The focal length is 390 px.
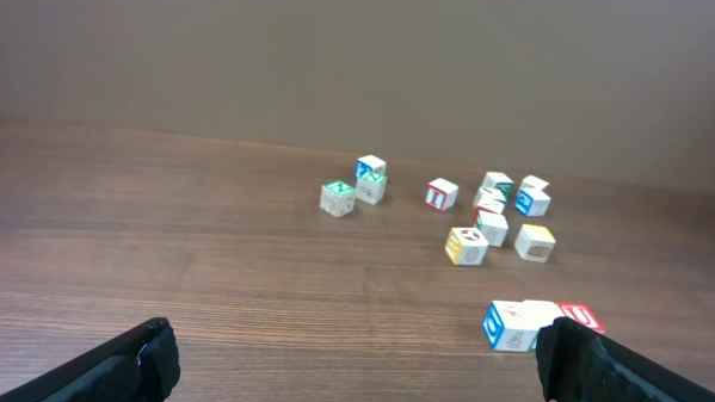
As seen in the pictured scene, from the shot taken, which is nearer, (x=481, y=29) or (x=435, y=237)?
(x=435, y=237)

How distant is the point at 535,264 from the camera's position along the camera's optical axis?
17.10 inches

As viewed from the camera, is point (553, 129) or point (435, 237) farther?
point (553, 129)

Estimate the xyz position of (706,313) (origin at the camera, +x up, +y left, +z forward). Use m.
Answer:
(-0.121, -0.375, 0.406)

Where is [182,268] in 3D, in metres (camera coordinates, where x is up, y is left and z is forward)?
(-0.061, 0.156, 0.346)

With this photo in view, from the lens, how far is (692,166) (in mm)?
690

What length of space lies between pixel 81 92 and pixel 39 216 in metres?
0.265

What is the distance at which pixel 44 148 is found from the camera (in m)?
0.493

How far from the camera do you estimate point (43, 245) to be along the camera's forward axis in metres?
0.345

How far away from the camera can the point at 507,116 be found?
0.619 m

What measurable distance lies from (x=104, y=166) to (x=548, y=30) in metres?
0.628

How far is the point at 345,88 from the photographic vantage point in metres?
0.581

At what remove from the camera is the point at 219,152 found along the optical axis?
558 mm

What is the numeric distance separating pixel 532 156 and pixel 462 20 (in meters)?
0.264

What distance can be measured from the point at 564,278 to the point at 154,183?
48.1 centimetres

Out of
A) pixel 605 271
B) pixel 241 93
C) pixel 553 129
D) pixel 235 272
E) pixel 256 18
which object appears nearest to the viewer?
pixel 235 272

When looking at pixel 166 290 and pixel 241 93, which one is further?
pixel 241 93

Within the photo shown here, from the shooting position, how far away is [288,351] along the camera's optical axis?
0.950 ft

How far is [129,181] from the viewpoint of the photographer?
45.7 cm

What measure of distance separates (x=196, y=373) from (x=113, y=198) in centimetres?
25.3

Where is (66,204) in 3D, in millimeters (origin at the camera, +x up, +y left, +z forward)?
(-4, 300, 400)

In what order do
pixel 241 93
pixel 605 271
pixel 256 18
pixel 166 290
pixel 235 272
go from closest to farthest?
pixel 166 290 < pixel 235 272 < pixel 605 271 < pixel 256 18 < pixel 241 93

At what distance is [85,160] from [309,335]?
1.253 feet
